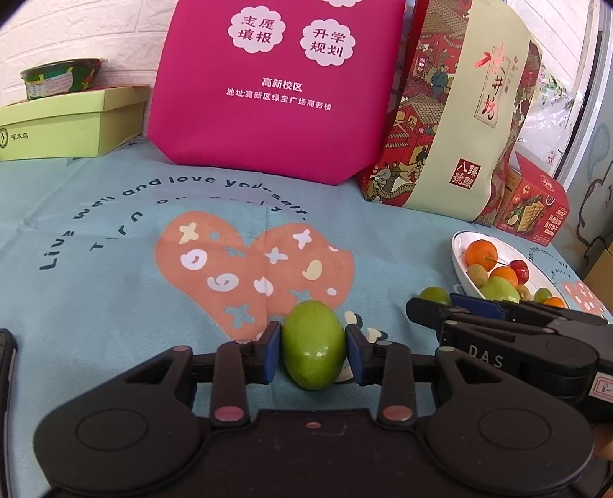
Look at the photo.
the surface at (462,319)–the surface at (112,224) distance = 263 millimeters.
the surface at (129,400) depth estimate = 56 millimeters.
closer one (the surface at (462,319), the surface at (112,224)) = The surface at (462,319).
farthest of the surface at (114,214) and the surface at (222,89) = The surface at (222,89).
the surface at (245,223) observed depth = 228 millimeters.
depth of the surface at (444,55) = 251 millimeters.
